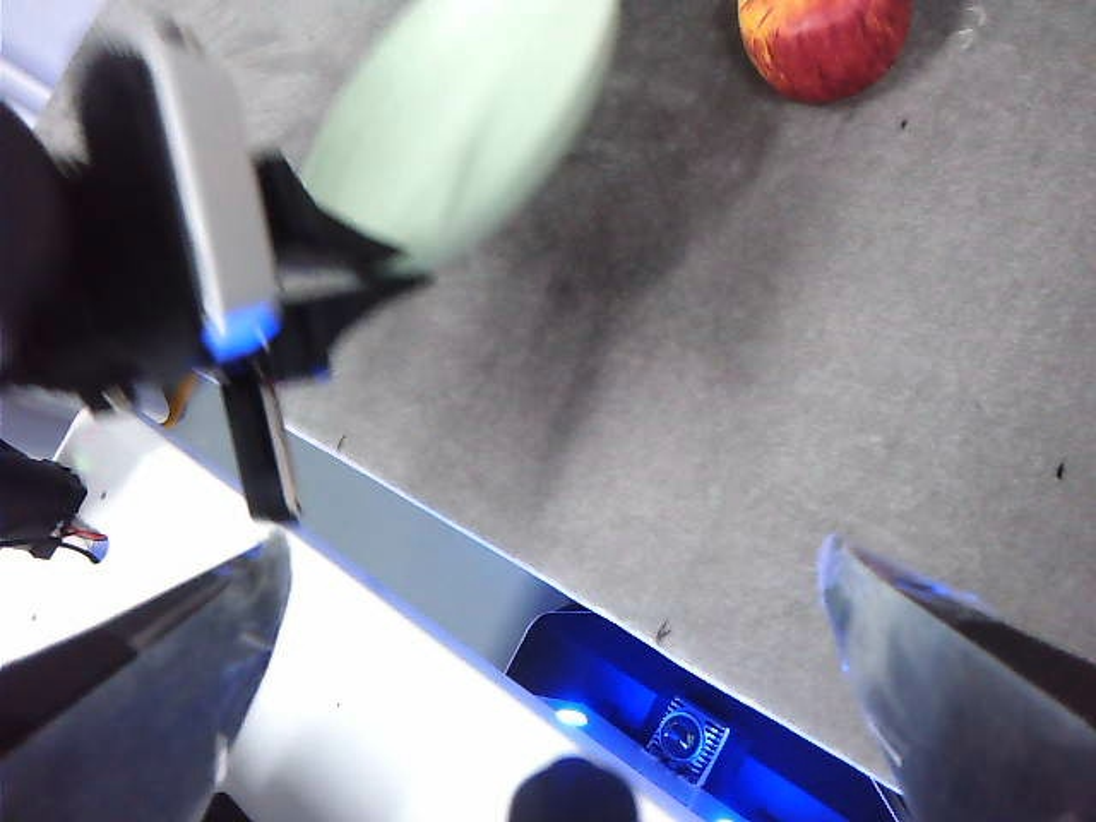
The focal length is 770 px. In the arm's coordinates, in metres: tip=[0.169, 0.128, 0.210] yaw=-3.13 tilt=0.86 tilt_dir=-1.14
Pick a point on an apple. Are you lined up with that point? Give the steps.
Apple: pixel (819, 50)
Where the gripper would land if lowered straight down: (775, 660)
Offset right in the picture ≈ 0.051 m
Offset up in the picture ≈ 0.233 m
Picture right, in the arm's axes = (cos(yaw), sin(yaw)) = (cos(-3.13), sin(-3.13)) = (-1.000, -0.012)
Picture up, in the arm's axes = (-sin(yaw), cos(yaw)) = (0.012, -1.000)
Move = offset right × picture right + offset up × picture up = 0.051 × (-1.000, -0.012) + 0.233 × (0.012, -1.000) = (-0.048, -0.234) m
New position = tip + move = (0.169, 0.128) + (-0.048, -0.234) = (0.121, -0.106) m
Length of the move = √((-0.048)² + (-0.234)²) = 0.239 m
Lined up (within 0.02 m)? 0.239 ≥ 0.02, so no
